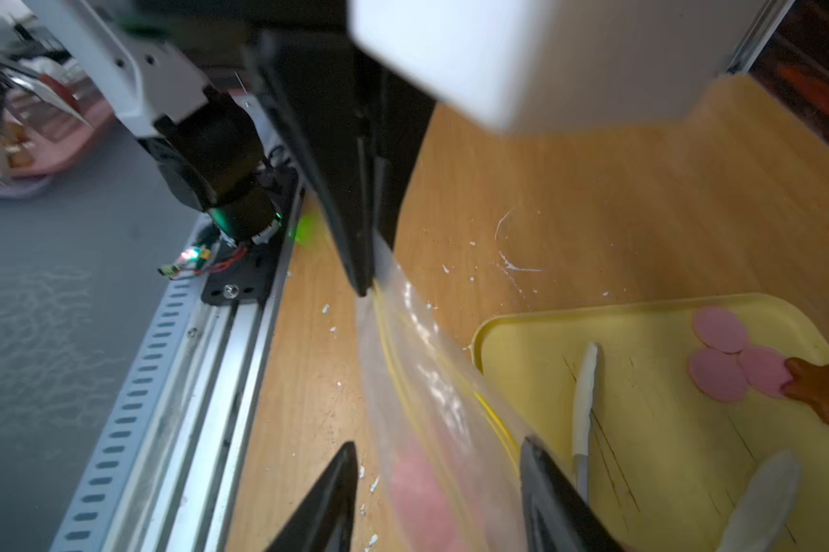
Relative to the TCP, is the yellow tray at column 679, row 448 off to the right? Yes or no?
Yes
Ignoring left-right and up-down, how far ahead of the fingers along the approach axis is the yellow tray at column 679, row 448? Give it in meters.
About 0.105 meters
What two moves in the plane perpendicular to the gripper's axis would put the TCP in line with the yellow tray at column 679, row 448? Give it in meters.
0.193 meters to the right, 0.137 meters down
